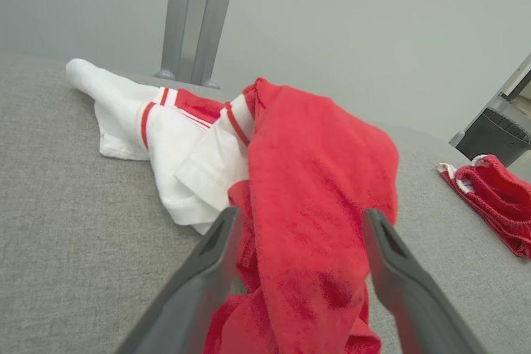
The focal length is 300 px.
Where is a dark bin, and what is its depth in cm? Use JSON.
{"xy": [497, 138], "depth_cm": 112.2}
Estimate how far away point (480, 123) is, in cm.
113.2
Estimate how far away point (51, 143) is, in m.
0.191
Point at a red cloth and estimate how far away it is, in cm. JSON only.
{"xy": [530, 224], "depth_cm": 32.3}
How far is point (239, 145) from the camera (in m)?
0.175
